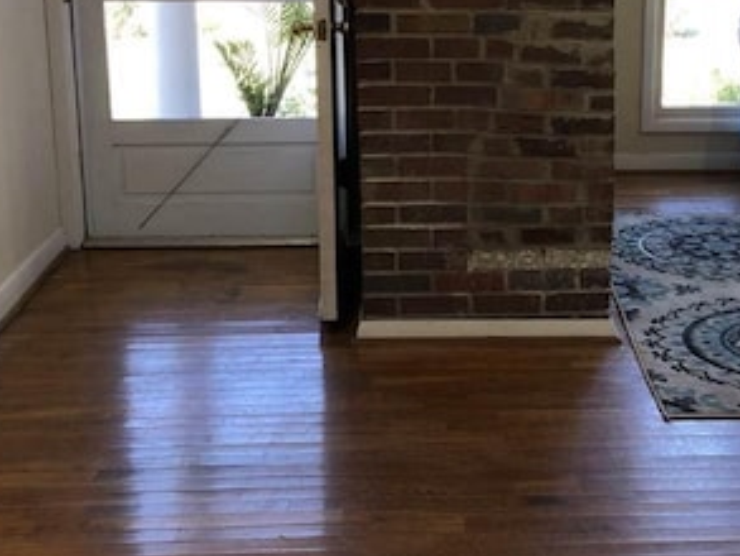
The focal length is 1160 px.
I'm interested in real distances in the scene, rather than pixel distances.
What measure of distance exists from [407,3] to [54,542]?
5.21 ft

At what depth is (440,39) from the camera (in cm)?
312

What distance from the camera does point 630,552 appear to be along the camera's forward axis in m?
2.26

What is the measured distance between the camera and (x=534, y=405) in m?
2.89

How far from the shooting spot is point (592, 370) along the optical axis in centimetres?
309

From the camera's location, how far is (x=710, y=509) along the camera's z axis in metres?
2.39

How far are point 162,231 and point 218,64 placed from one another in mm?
630

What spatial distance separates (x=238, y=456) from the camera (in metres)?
2.72

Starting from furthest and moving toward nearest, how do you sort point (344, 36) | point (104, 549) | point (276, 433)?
1. point (344, 36)
2. point (276, 433)
3. point (104, 549)

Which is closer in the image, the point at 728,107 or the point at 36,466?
the point at 36,466

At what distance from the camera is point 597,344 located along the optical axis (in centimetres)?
325

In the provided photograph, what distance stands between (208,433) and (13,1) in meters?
1.63

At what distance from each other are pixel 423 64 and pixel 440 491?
1208 mm

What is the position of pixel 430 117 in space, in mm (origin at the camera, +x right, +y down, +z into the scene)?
(167, -442, 3185)

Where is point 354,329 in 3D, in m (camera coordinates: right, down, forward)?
(-0.04, 0.15, 3.41)

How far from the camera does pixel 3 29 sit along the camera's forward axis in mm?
3574

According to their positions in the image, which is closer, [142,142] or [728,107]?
[142,142]

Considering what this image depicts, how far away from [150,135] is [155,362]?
46.3 inches

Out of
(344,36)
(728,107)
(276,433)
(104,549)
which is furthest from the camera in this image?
(728,107)

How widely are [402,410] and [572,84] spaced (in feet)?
3.27

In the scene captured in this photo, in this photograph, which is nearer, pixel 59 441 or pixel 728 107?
pixel 59 441

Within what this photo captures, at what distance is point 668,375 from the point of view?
3.02 metres

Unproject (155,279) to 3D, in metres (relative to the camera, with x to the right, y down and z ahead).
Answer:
(-0.69, 0.00, 3.92)
